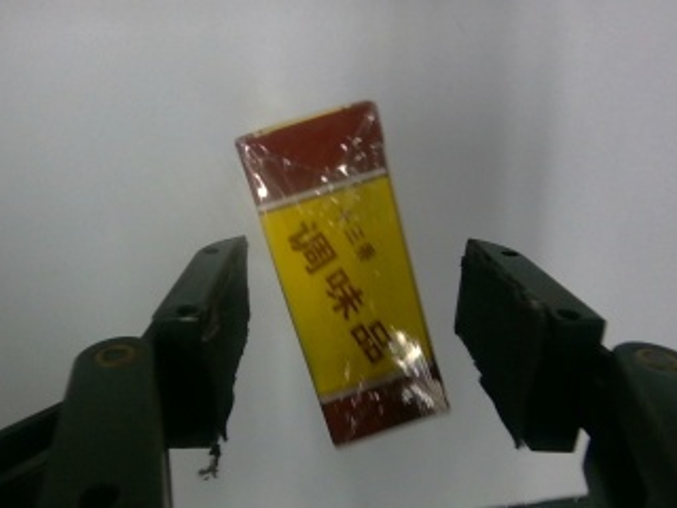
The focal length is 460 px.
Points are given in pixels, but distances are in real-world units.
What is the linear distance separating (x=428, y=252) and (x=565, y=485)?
161 millimetres

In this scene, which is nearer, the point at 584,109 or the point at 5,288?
the point at 5,288

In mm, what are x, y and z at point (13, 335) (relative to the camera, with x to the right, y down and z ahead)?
(-138, 35, 184)

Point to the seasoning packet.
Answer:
[341,267]

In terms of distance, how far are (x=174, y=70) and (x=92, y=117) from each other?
0.04 meters

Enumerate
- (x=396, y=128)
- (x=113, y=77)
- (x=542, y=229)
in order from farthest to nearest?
(x=542, y=229), (x=396, y=128), (x=113, y=77)

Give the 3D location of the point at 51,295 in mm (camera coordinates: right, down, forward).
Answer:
(-120, 17, 183)

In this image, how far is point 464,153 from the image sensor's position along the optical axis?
0.20 meters

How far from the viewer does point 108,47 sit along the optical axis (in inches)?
6.57

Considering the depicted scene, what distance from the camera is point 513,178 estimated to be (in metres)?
0.21

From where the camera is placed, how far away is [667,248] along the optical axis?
23.2 centimetres

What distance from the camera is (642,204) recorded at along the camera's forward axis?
22.4 centimetres

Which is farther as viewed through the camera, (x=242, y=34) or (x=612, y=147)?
(x=612, y=147)

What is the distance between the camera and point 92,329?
190 millimetres

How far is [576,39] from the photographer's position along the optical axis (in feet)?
0.65

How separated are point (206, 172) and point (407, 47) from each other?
96mm

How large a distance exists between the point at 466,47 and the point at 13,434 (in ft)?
0.65

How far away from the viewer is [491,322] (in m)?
0.09
